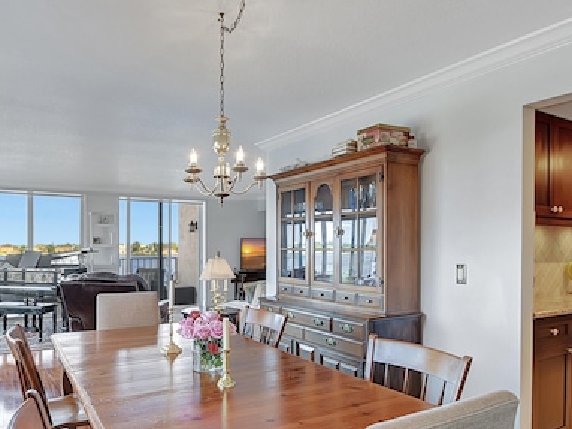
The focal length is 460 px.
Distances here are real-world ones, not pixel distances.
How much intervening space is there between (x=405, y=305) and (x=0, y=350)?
4984 mm

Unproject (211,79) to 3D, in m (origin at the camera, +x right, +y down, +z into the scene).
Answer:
(-0.53, -0.93, 3.19)

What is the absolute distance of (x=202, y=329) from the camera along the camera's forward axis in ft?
6.24

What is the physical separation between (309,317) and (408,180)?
4.14 feet

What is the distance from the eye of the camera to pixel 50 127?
4.32 m

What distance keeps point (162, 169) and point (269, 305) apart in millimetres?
3408

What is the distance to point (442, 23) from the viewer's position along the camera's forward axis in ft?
8.16

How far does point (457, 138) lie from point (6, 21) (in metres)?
2.76

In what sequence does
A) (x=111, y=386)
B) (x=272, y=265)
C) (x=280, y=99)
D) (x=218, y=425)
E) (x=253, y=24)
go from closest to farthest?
(x=218, y=425), (x=111, y=386), (x=253, y=24), (x=280, y=99), (x=272, y=265)

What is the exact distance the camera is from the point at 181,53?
2.72 meters

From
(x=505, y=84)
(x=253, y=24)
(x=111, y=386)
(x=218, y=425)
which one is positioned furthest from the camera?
(x=505, y=84)

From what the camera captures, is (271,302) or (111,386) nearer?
(111,386)

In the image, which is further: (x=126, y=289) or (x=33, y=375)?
(x=126, y=289)

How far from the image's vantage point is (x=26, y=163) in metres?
6.02

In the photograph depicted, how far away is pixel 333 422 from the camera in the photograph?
4.79ft

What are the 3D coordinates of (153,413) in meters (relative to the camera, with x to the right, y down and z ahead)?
(-0.44, 0.66, 1.47)

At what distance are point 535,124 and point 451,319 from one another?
137 centimetres

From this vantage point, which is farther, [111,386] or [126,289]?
[126,289]

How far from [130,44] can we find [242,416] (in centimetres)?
210

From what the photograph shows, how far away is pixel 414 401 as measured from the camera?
1.68m

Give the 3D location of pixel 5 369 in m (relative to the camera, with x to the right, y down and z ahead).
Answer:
(-2.97, 1.64, 4.58)

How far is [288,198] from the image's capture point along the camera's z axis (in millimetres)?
4248

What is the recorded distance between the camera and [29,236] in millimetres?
8142
